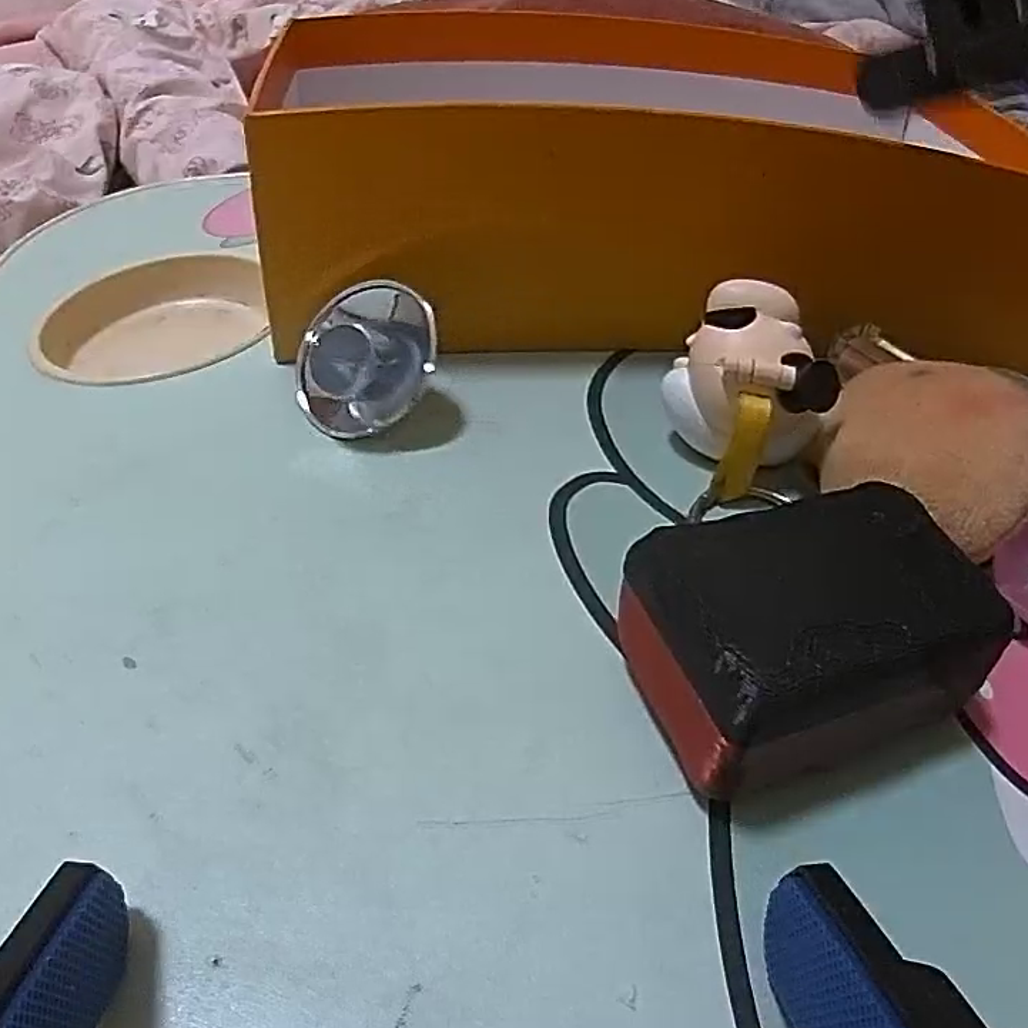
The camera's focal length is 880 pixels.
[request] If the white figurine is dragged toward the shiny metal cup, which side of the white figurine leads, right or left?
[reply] left
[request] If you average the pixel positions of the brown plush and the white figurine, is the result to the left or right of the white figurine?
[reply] right
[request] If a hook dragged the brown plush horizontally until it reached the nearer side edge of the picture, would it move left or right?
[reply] right
